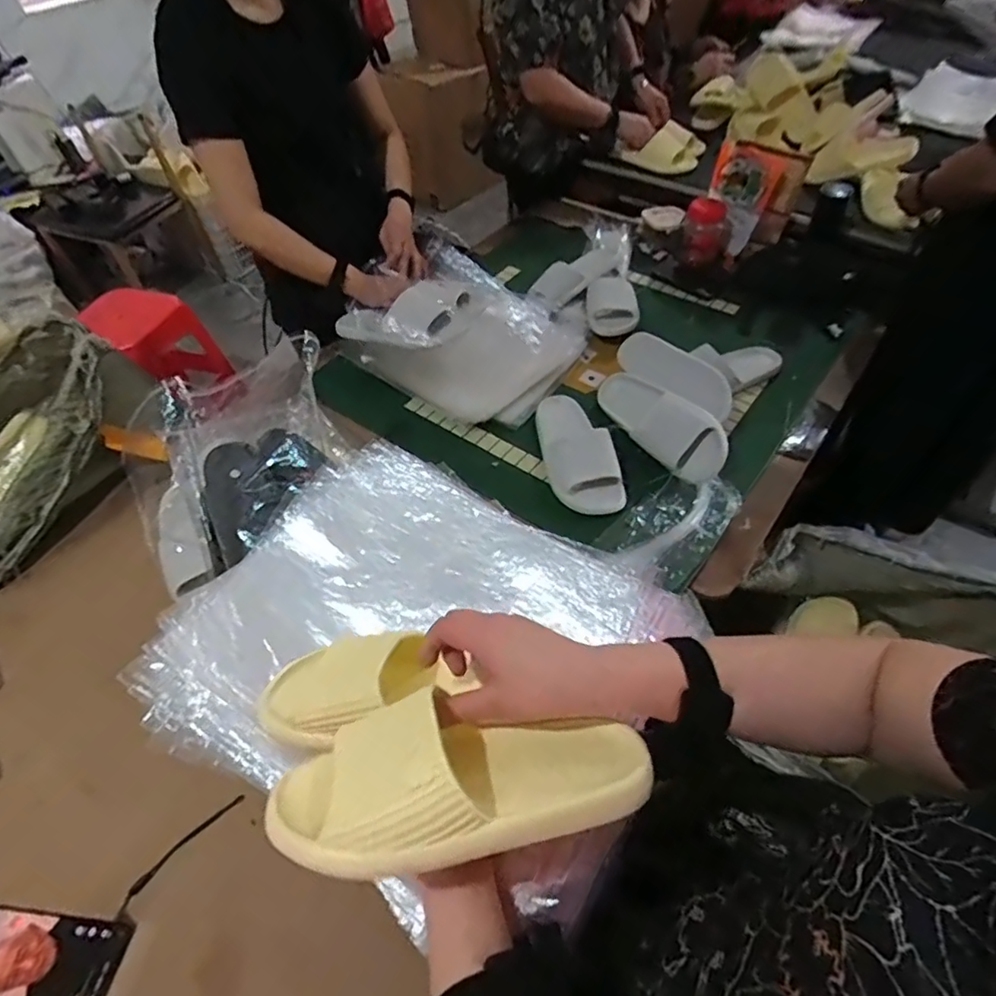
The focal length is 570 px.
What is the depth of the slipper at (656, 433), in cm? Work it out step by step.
Edges: (604, 380), (722, 469)
Real span across the line of sight ≈ 27.1 cm
Apparent span = √((722 - 604)² + (469 - 380)²) = 148 px
Depth = focal length · real span / apparent span = 570 · 27.1 / 148 = 104.4 cm
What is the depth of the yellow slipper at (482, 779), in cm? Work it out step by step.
Edges: (265, 834), (637, 732)
Real span across the line of sight ≈ 25.8 cm
Apparent span = √((637 - 265)² + (834 - 732)²) = 386 px
Depth = focal length · real span / apparent span = 570 · 25.8 / 386 = 38.1 cm
